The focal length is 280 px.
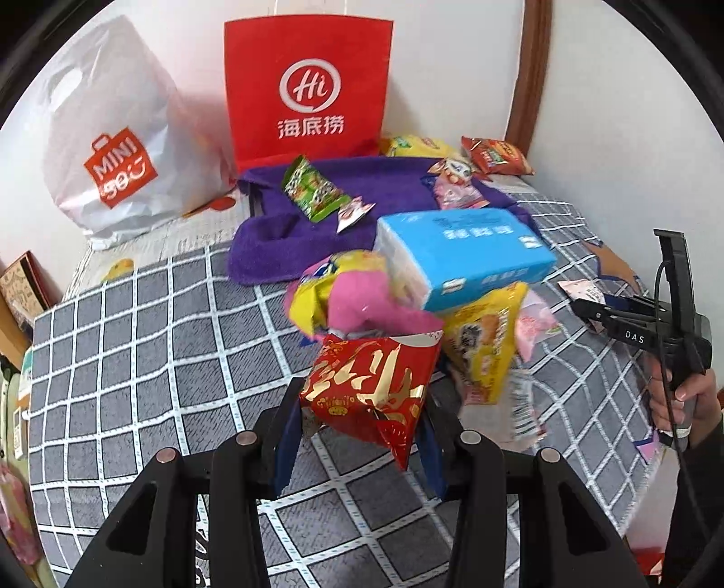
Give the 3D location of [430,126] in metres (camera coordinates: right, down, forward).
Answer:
(0.166, -0.424, 0.507)

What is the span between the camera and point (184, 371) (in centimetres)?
17.4

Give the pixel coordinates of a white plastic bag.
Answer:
(113, 136)

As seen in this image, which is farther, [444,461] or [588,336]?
[588,336]

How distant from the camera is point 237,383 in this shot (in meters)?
0.18

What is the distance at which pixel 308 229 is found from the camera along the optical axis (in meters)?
0.29

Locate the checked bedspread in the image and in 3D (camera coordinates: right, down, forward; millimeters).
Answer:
(150, 344), at (-173, 25, 185)

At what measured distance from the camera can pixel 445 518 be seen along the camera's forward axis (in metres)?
0.12

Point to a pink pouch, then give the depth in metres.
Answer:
(367, 303), 0.146 metres

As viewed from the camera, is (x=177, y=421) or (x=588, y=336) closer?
(x=177, y=421)

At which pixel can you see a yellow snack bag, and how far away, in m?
(484, 348), 0.147 m

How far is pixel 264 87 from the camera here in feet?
0.85

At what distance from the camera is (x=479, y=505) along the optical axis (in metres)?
0.05

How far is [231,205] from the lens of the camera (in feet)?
1.11

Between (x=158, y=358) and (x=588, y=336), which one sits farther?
(x=588, y=336)

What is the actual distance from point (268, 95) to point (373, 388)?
1.257 ft

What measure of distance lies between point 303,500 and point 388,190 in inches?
14.85

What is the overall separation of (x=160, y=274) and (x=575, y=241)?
0.58 metres

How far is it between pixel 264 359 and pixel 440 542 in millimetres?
169

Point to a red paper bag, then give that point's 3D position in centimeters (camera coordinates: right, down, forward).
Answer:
(308, 86), at (-6.5, -30.8, 27.8)

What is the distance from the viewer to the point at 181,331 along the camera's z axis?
194 mm

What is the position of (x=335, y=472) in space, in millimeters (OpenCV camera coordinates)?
(-12, 90, 141)
